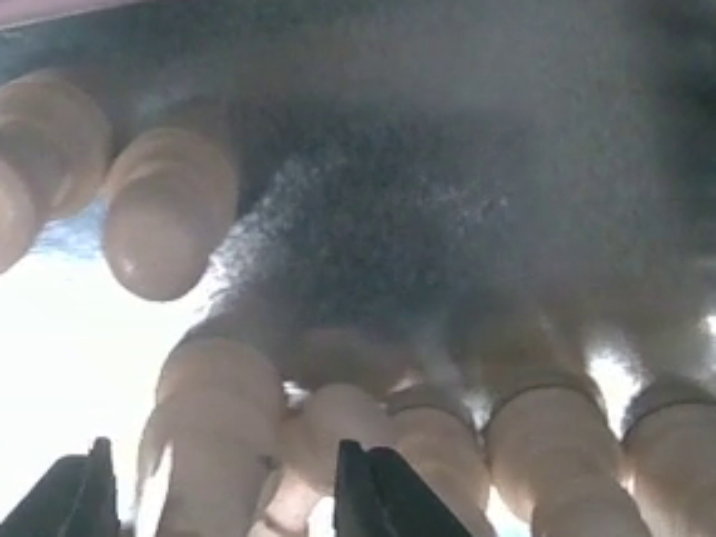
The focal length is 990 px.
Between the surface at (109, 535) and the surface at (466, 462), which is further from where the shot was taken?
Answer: the surface at (466, 462)
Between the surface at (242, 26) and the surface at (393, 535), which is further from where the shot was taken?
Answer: the surface at (242, 26)
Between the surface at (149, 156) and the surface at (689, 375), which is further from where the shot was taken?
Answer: the surface at (689, 375)
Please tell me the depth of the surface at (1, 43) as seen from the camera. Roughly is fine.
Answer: 11cm
